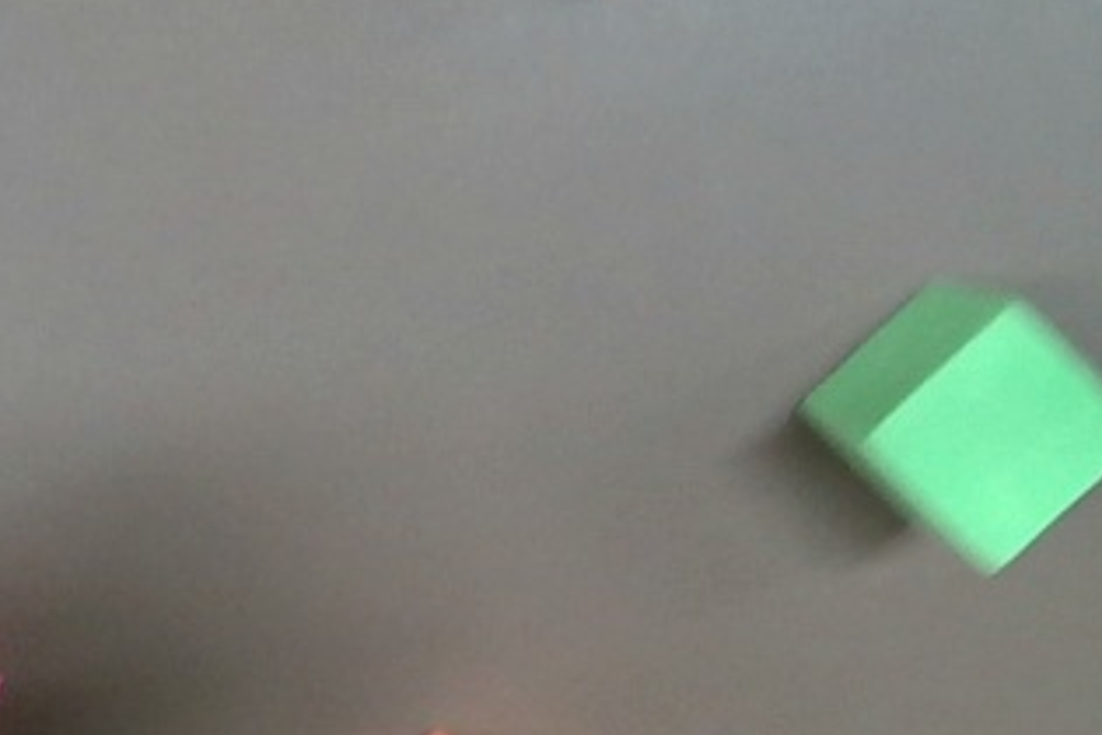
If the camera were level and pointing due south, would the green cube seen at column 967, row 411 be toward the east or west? West
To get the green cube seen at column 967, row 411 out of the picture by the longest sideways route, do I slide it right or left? Left
